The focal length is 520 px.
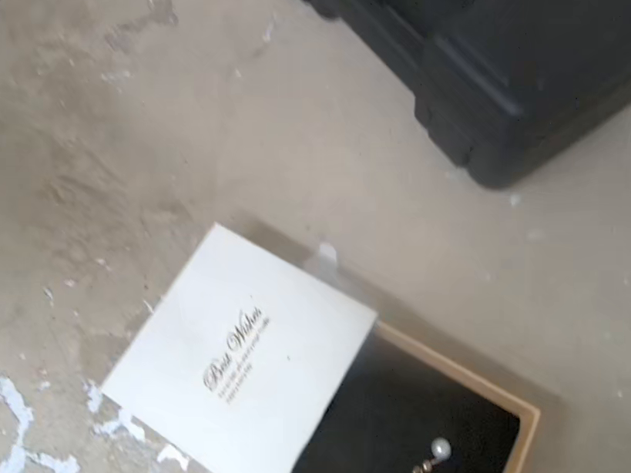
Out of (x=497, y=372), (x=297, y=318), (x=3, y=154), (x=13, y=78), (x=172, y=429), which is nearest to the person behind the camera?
(x=172, y=429)

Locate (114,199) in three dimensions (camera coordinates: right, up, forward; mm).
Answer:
(-121, 19, 310)

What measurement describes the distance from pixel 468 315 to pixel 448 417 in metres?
0.060

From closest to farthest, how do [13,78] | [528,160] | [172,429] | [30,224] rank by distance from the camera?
[172,429] < [528,160] < [30,224] < [13,78]

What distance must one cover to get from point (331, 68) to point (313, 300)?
0.170 m

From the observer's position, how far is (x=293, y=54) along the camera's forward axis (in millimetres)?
356

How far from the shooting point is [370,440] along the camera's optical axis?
0.220 metres

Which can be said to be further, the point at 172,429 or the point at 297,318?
the point at 297,318

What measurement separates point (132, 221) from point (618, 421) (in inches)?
10.64

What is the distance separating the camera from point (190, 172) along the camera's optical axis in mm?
317

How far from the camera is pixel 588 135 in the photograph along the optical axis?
1.029 ft

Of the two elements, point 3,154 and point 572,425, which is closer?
point 572,425

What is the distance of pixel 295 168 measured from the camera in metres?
0.314

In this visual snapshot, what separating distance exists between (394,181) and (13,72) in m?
0.272

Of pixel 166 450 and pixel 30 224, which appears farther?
pixel 30 224

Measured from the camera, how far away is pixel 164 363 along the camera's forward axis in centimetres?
22.5

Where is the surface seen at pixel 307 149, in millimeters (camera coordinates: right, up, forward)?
(-5, 47, 320)

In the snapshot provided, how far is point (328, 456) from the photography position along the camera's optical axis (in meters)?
0.217

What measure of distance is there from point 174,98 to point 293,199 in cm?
10.9

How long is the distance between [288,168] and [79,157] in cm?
13.3

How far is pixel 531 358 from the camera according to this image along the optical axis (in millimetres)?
255

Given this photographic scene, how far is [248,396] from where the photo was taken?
0.217 m

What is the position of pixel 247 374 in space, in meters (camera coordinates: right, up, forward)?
(-0.030, -0.057, 0.221)
